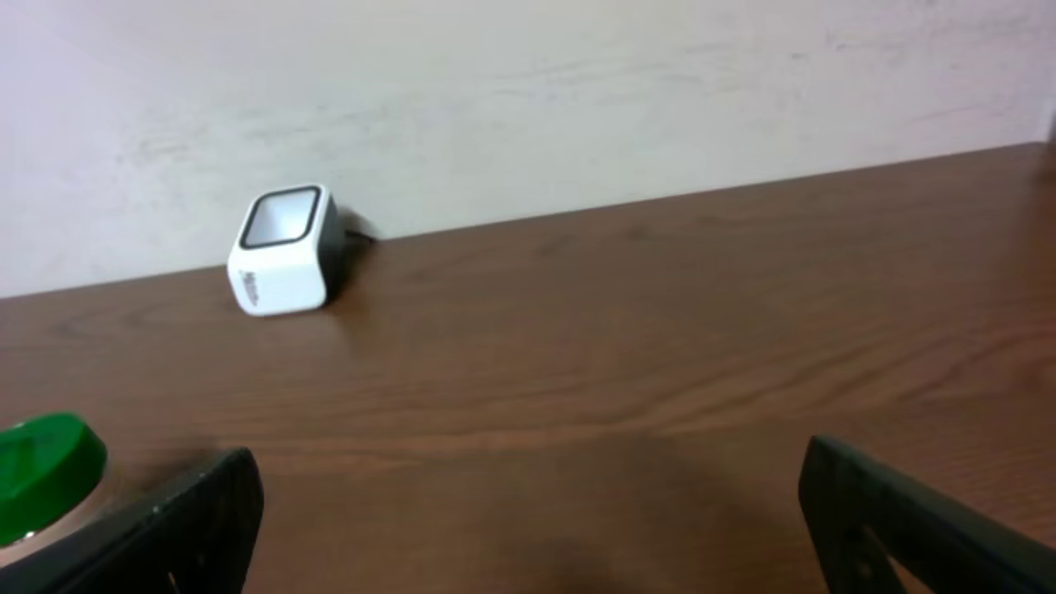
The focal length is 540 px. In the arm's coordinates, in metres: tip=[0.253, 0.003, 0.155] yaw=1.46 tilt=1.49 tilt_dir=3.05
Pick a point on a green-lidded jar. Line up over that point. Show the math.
Green-lidded jar: at (56, 472)
Where the gripper would land: below the picture
Error right in the picture ≈ -0.232 m
Error up in the picture ≈ 0.105 m
Picture right, in the arm's axes = (cos(yaw), sin(yaw)) = (cos(1.46), sin(1.46)) = (0.111, 0.994)
Picture up, in the arm's axes = (-sin(yaw), cos(yaw)) = (-0.994, 0.111)
Move = error right * picture right + error up * picture up = -0.232 * (0.111, 0.994) + 0.105 * (-0.994, 0.111) = (-0.130, -0.219) m
New position = tip + move = (0.253, 0.003) + (-0.130, -0.219) = (0.123, -0.216) m
Distance to move = sqrt((-0.130)^2 + (-0.219)^2) = 0.255 m
Lined up already (within 0.02 m)? 0.255 >= 0.02, so no
